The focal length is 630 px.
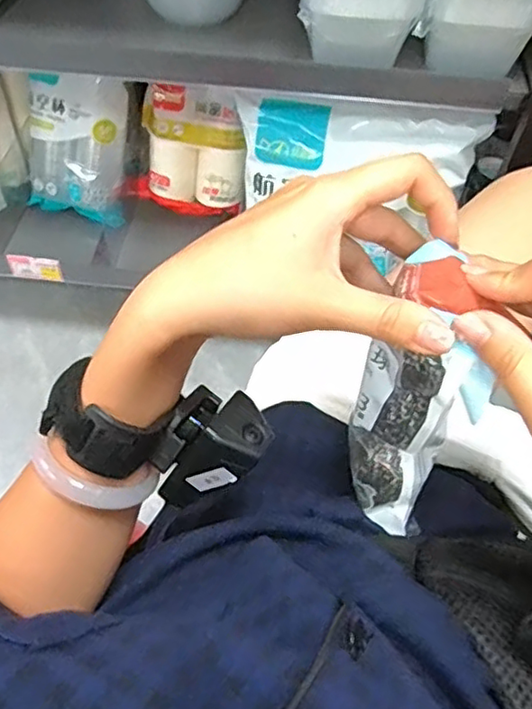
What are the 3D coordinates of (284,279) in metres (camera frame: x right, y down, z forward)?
(0.007, -0.030, 0.249)

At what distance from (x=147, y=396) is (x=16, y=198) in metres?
0.759

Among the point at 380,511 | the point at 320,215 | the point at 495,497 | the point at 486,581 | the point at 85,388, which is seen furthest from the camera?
the point at 495,497

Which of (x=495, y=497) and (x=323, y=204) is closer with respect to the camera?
(x=323, y=204)

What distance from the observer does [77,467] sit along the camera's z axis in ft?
0.953

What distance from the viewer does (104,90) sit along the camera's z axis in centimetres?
80.3

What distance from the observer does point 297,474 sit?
1.268ft

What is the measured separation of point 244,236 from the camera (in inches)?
9.96

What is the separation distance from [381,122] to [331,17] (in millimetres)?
150

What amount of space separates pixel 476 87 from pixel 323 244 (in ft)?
1.680

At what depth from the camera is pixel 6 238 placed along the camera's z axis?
87.5 centimetres

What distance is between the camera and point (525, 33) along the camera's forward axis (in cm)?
60.0

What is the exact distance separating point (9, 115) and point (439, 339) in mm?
806

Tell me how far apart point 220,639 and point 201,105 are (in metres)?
0.721

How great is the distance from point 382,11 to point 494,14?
0.102 meters

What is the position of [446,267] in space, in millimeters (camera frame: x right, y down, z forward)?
(75, -36, 264)

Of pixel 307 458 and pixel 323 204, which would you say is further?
pixel 307 458

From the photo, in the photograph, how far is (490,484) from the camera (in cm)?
38.6

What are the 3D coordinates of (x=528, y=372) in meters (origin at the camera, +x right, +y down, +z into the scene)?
(0.097, 0.007, 0.237)

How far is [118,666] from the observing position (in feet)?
0.625

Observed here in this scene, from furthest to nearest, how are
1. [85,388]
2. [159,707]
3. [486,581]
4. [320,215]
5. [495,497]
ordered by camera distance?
[495,497] > [486,581] > [85,388] > [320,215] > [159,707]

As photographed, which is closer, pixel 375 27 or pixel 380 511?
pixel 380 511

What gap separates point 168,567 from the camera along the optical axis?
33.7cm
